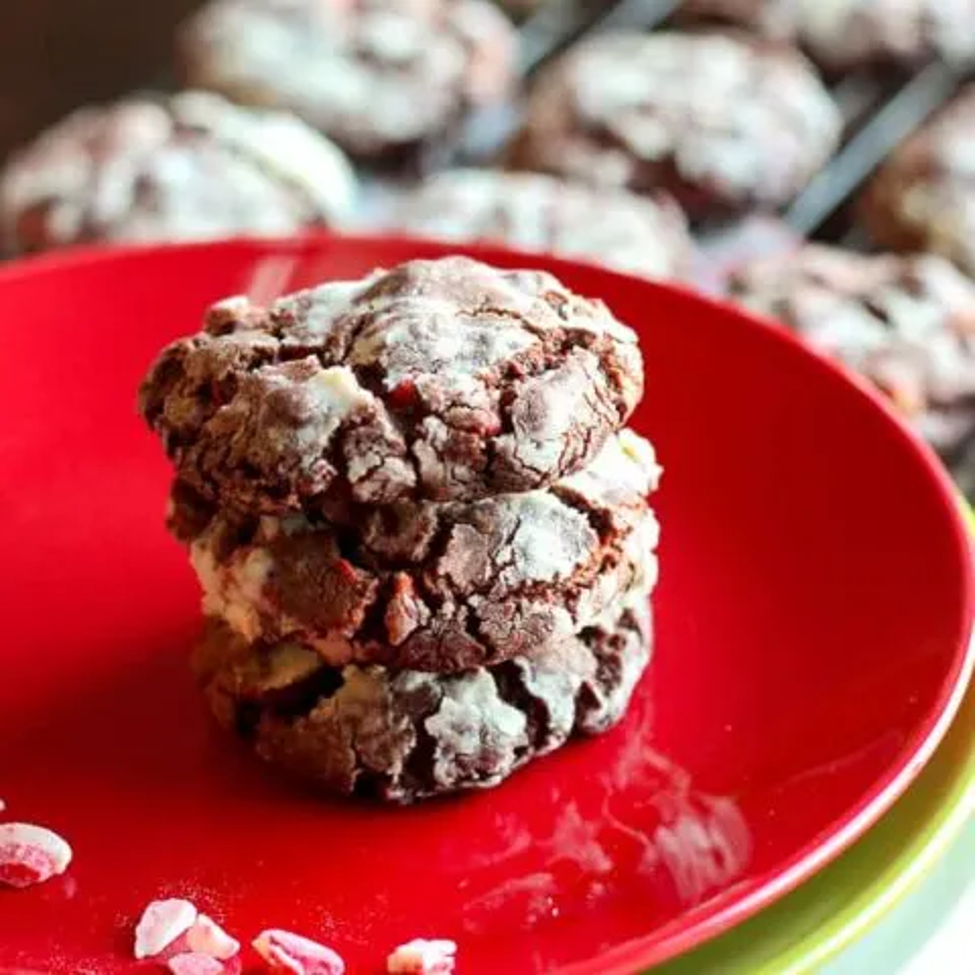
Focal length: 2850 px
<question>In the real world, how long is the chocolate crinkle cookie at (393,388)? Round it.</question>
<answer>Approximately 6 cm.</answer>
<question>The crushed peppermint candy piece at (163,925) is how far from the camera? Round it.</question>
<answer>Approximately 35 cm.</answer>
